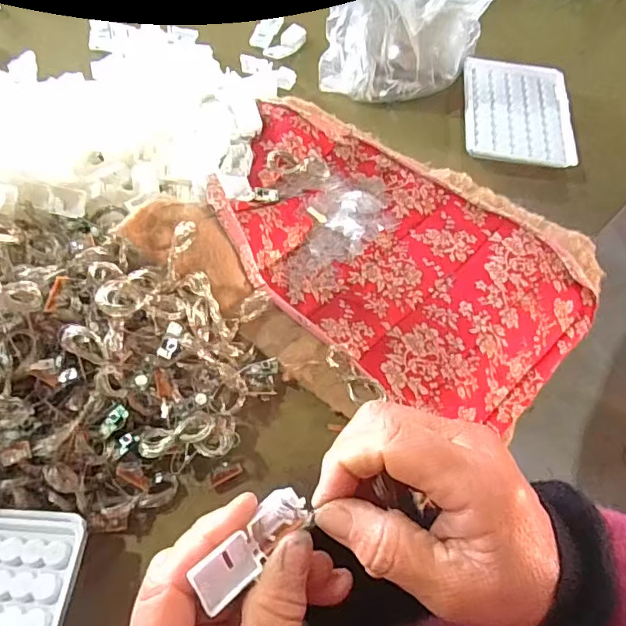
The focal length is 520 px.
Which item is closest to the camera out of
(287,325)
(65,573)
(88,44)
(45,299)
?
(65,573)

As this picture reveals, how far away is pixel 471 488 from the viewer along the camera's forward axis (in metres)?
0.208

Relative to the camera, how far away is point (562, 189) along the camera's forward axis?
46.8 centimetres

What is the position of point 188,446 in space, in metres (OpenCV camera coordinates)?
(-0.076, 0.081, 0.318)

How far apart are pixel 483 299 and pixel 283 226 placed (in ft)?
0.529

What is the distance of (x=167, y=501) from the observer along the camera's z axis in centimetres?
31.8

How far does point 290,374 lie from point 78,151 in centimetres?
22.8

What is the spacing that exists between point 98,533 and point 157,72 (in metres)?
0.388

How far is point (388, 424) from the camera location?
0.729 ft

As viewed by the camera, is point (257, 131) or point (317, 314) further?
point (257, 131)

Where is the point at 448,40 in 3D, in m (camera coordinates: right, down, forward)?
(0.118, -0.238, 0.455)

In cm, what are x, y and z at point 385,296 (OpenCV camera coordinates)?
(5.5, -1.3, 39.2)

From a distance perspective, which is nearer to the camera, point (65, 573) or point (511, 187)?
point (65, 573)

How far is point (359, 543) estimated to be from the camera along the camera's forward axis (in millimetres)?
219

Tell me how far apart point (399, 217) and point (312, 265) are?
8.7cm

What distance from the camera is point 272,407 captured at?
0.353 meters

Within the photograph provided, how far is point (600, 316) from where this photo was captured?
3.999ft

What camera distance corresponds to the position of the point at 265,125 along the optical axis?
44.4 cm

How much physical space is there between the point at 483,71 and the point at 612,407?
34.80 inches

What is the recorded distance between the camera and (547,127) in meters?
0.483

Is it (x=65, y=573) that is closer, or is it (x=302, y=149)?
(x=65, y=573)

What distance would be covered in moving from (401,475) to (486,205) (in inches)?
11.31

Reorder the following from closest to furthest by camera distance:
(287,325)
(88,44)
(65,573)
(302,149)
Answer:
(65,573) < (287,325) < (302,149) < (88,44)
